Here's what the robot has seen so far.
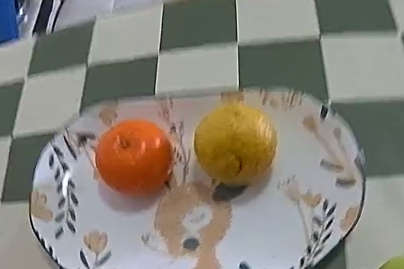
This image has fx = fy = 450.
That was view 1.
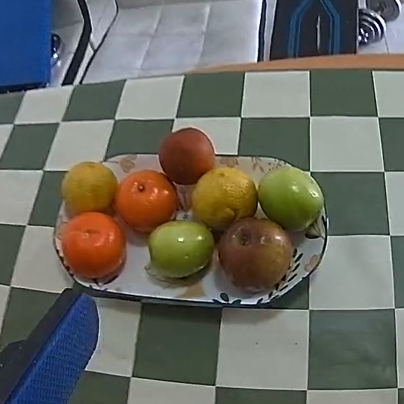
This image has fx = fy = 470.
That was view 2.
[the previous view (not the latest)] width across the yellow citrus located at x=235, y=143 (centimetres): 6.0
